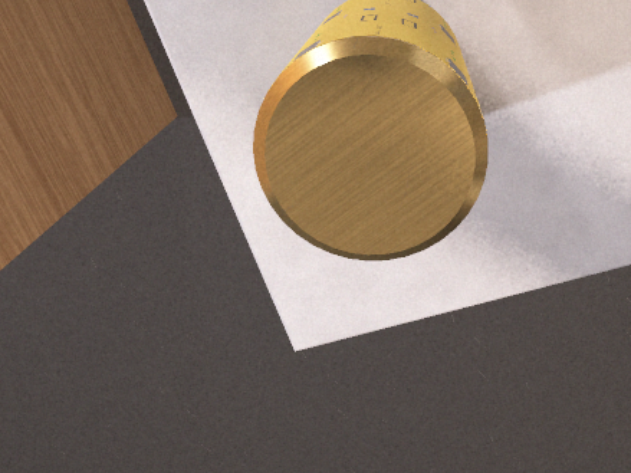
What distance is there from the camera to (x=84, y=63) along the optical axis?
994mm

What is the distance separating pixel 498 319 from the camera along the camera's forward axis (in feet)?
4.36

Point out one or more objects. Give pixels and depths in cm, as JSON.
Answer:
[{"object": "can", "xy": [372, 132], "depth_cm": 19.4}]

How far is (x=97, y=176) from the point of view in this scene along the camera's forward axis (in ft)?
3.12

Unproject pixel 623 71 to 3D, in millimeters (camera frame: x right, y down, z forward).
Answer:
(133, -72, 293)

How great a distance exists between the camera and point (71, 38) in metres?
0.98

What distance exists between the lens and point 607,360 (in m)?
1.34

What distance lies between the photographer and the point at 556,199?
321 millimetres

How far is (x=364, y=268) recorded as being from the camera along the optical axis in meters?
0.35

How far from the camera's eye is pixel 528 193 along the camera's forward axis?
0.32 m
